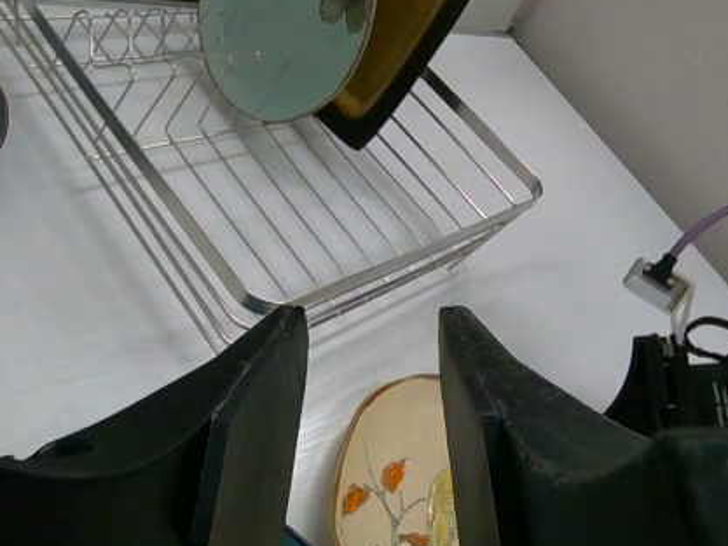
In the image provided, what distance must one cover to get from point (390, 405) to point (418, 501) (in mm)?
67

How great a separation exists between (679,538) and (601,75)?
3.353 feet

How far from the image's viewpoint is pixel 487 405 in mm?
89

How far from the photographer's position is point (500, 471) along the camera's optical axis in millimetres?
68

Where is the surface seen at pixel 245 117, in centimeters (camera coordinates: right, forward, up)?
(-11.1, 64.4, 14.7)

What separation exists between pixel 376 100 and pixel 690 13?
19.62 inches

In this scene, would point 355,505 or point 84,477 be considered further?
point 355,505

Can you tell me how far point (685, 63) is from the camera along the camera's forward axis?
0.851 m

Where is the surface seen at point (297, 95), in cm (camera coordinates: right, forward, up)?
(-5.6, 57.7, 15.1)

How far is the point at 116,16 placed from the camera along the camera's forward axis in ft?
2.170

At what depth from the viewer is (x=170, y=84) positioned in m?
0.629

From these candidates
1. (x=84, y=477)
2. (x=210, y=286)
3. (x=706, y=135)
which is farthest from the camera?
(x=706, y=135)

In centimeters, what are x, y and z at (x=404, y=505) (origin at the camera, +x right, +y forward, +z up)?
(2.7, 45.3, -15.2)

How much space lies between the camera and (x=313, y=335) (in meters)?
0.519

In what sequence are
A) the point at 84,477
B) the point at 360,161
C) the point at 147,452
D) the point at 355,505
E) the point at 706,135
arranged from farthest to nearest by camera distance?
the point at 706,135 > the point at 360,161 > the point at 355,505 > the point at 147,452 > the point at 84,477

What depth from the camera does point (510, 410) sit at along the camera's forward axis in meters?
0.086

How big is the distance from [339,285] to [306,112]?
0.215 m

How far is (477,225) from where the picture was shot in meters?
0.515

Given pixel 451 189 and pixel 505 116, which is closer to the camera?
pixel 451 189

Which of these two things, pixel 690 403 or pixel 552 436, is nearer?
pixel 552 436

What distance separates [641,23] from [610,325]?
46.8 centimetres

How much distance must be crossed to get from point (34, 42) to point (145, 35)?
115 mm

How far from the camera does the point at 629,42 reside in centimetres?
91.0
